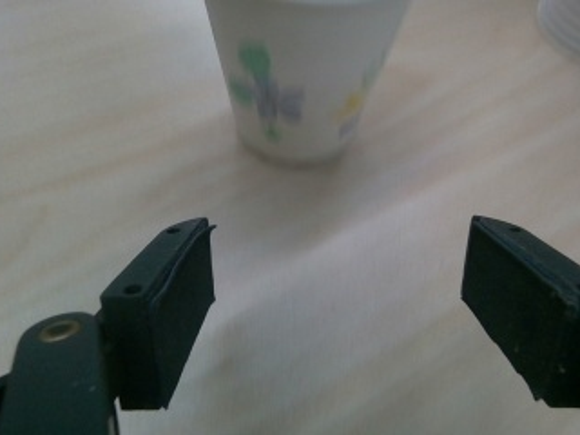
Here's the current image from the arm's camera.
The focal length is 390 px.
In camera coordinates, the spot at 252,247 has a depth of 14.8 centimetres.
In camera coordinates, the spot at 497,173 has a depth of 17.1 centimetres.
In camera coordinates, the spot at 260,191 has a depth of 16.0 centimetres.
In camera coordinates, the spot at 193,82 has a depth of 18.7 centimetres.
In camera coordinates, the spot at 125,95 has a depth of 18.1 centimetres.
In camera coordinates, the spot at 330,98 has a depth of 13.4 centimetres.
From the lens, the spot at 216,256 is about 14.6 centimetres away.
